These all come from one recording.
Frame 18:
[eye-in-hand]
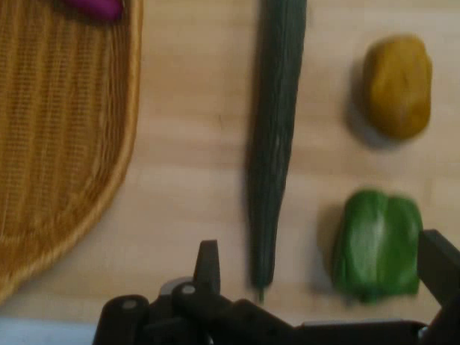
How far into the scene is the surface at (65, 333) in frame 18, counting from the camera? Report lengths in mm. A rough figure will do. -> About 384 mm
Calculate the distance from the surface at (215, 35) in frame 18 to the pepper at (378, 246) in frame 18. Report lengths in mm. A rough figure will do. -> About 250 mm
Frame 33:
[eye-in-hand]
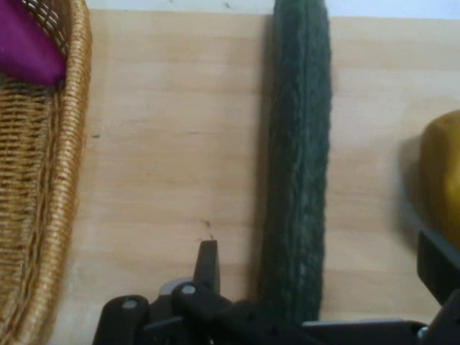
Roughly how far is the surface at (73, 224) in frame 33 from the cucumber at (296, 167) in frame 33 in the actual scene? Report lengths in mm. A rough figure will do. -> About 142 mm
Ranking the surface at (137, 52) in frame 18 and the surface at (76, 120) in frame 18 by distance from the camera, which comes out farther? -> The surface at (76, 120) in frame 18
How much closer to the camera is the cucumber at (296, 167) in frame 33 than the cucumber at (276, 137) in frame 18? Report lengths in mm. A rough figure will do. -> 129 mm
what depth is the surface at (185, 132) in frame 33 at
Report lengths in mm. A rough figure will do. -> About 306 mm
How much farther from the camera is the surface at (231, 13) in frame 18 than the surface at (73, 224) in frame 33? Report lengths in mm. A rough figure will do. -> 170 mm
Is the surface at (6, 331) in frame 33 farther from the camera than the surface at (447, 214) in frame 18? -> No
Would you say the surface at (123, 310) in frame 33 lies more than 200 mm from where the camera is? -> No
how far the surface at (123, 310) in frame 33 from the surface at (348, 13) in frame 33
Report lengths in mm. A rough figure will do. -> About 301 mm
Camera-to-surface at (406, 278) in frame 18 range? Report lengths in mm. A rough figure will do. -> About 353 mm
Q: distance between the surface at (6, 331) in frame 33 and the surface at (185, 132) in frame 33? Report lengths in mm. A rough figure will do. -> About 158 mm
